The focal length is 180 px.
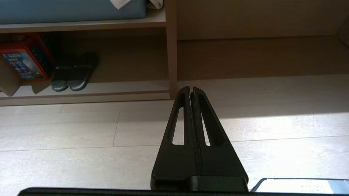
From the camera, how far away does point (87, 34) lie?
1129 mm

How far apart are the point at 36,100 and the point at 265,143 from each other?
1.128 m

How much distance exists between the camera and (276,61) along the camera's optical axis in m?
1.088

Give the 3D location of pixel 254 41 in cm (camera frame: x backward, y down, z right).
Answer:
(-121.4, -39.9, 55.2)

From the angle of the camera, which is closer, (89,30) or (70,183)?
(70,183)

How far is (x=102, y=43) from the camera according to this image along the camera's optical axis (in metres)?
1.121

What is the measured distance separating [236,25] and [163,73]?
2.047 ft

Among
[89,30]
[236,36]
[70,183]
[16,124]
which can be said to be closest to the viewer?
[70,183]

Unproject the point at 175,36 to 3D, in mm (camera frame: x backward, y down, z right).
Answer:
(-654, -236, 3)

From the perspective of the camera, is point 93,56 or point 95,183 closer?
point 95,183

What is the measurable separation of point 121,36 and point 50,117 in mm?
642

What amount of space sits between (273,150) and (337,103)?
0.475 m

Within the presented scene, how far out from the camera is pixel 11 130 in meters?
0.836

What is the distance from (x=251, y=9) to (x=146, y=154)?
105.5 centimetres

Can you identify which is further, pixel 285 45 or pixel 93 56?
pixel 285 45

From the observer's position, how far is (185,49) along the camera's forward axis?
118.6 cm

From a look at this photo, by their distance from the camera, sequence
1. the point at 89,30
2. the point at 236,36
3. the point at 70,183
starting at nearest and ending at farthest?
the point at 70,183 → the point at 89,30 → the point at 236,36

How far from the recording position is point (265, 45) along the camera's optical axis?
1189 millimetres

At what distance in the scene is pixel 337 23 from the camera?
1.176 meters

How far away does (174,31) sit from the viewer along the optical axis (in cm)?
63.9

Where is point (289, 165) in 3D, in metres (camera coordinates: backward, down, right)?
(-0.716, 0.269, 0.469)

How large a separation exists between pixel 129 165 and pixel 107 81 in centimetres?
44.6

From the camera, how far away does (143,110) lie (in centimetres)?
89.8
